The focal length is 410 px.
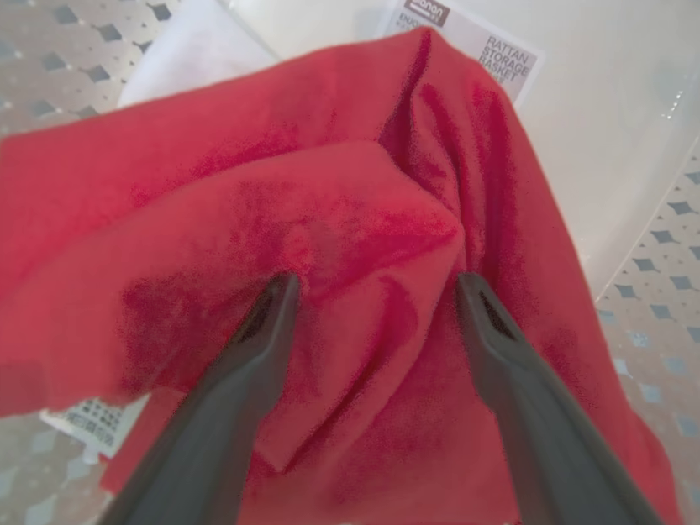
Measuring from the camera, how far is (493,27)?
0.148m

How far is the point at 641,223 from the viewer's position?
0.471 ft

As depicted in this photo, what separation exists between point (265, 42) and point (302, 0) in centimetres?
2.1

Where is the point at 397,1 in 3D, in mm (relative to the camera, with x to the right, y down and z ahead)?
(18, -99, 151)

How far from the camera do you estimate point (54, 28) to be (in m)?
0.116

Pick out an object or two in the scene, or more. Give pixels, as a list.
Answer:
- red clothing [189, 218]

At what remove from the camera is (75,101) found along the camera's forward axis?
0.444 ft

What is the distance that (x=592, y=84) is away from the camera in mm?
147

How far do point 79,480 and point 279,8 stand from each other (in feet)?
0.573

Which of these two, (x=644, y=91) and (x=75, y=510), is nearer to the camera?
(x=75, y=510)

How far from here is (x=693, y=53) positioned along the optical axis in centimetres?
13.2

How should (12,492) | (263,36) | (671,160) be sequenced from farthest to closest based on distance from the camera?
(263,36), (671,160), (12,492)

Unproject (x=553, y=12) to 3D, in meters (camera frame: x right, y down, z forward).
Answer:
(0.076, -0.094, 0.144)

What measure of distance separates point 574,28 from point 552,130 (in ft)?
0.124

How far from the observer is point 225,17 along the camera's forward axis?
0.514 feet

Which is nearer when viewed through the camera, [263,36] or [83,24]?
[83,24]

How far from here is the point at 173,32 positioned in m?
0.152

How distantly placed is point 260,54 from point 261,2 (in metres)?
0.019
